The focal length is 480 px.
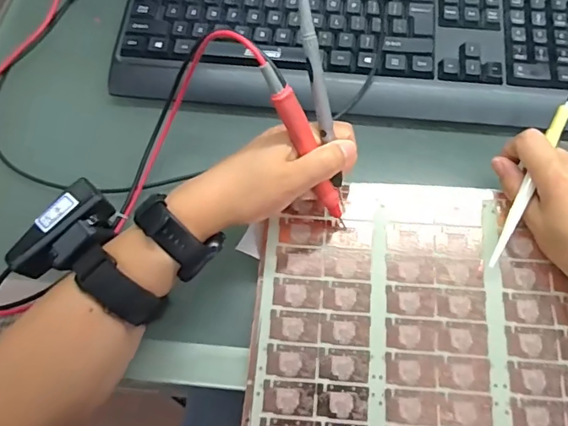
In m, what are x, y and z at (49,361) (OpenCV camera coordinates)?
(-0.141, 0.089, 0.299)

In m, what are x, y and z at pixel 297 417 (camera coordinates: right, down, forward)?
(0.010, 0.139, 0.328)

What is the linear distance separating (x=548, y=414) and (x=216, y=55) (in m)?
0.380

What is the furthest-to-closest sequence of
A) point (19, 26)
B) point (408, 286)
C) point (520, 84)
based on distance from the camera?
1. point (19, 26)
2. point (520, 84)
3. point (408, 286)

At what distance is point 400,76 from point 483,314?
213 millimetres

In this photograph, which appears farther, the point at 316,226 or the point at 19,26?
the point at 19,26

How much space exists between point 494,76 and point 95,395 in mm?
396

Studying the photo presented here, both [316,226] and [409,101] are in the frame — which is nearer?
[316,226]

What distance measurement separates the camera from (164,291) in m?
0.324

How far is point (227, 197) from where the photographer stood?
0.320 m

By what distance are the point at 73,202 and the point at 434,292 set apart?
261 mm

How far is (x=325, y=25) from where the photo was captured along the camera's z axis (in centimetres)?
43.0

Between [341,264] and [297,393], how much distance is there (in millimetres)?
97

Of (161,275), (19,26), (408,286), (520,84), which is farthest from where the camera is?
(19,26)

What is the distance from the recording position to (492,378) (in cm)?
33.0

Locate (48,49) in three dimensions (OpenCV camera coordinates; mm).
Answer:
(-235, -164, 485)

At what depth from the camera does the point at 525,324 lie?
339 mm

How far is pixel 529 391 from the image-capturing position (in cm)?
32.4

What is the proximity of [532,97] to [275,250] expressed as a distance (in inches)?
10.25

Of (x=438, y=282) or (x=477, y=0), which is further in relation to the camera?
(x=477, y=0)

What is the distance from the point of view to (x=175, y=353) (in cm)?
35.0

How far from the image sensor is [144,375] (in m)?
0.343

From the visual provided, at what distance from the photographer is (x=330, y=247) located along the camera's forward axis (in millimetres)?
370
